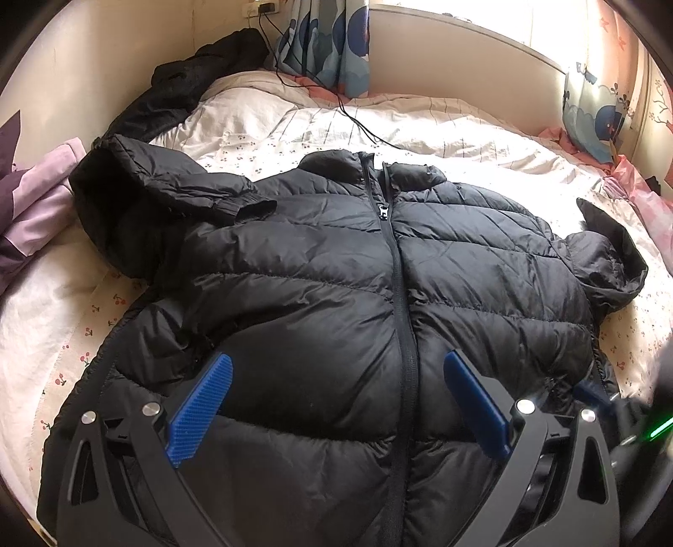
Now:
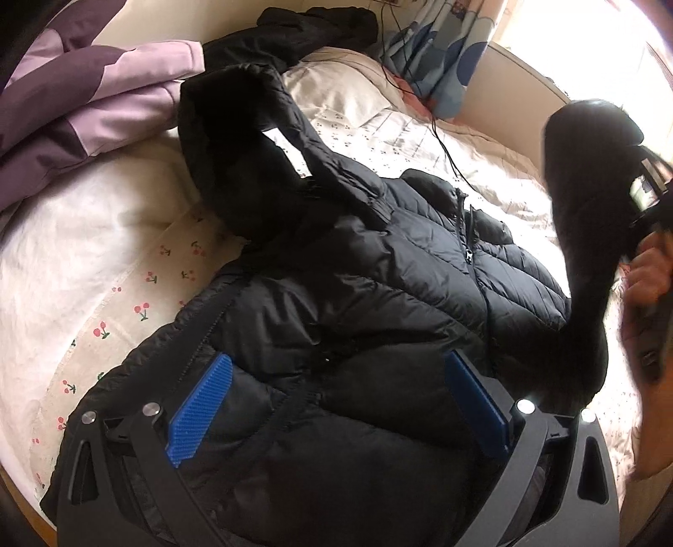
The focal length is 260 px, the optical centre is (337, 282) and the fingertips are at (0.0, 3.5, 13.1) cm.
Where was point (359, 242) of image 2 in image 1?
[202, 244]
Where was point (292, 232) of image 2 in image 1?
[164, 258]
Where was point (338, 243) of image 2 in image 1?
[189, 252]
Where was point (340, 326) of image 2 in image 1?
[198, 325]
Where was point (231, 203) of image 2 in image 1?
[119, 254]
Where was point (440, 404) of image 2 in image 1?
[300, 386]
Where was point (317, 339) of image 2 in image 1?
[185, 343]
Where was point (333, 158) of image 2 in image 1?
[171, 182]
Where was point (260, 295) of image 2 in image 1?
[143, 318]
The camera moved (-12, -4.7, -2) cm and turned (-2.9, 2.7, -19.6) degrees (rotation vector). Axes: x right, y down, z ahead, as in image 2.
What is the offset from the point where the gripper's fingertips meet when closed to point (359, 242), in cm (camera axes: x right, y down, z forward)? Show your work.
In image 1: (202, 244)
Lens distortion: too large to triangulate
Depth by eye ≈ 20.9 cm
Right of the camera = (x - centre x) × depth / focal length = (359 - 337) × 20.9 / 260 = 1.8 cm
Down from the camera = (y - centre y) × depth / focal length = (242 - 282) × 20.9 / 260 = -3.2 cm
From the fingertips = (right, down, depth) - fingertips = (1.8, -3.2, 20.9) - (0.0, 3.5, 13.1) = (1.8, -6.7, 7.8) cm
Would closing now pinch that exact spot? no
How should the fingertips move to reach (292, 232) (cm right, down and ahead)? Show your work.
In image 1: (164, 258)
Lens distortion: too large to triangulate
Depth by eye ≈ 21.9 cm
Right of the camera = (x - centre x) × depth / focal length = (292 - 337) × 21.9 / 260 = -3.8 cm
Down from the camera = (y - centre y) × depth / focal length = (232 - 282) × 21.9 / 260 = -4.2 cm
From the fingertips = (right, down, depth) - fingertips = (-3.8, -4.2, 21.9) - (0.0, 3.5, 13.1) = (-3.8, -7.7, 8.8) cm
Would closing now pinch that exact spot? no
